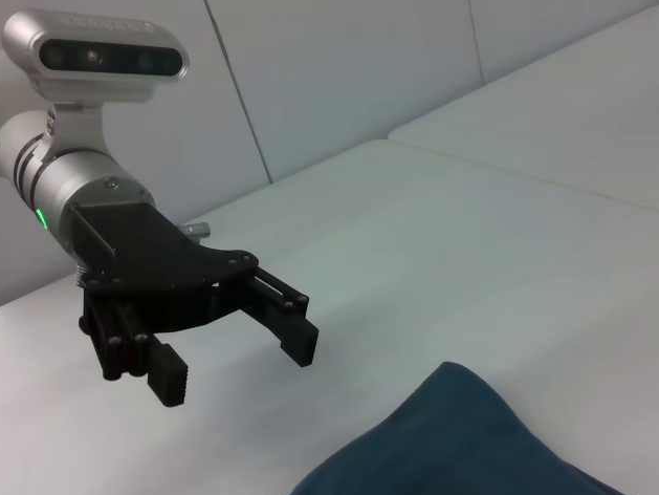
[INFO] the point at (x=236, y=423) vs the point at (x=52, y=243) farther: point at (x=52, y=243)
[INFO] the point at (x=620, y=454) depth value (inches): 13
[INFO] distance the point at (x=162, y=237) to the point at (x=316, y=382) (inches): 7
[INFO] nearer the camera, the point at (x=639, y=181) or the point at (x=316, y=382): point at (x=316, y=382)
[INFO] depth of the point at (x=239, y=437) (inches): 17
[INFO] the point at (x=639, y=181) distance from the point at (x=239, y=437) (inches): 17
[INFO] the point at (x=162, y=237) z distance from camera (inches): 14
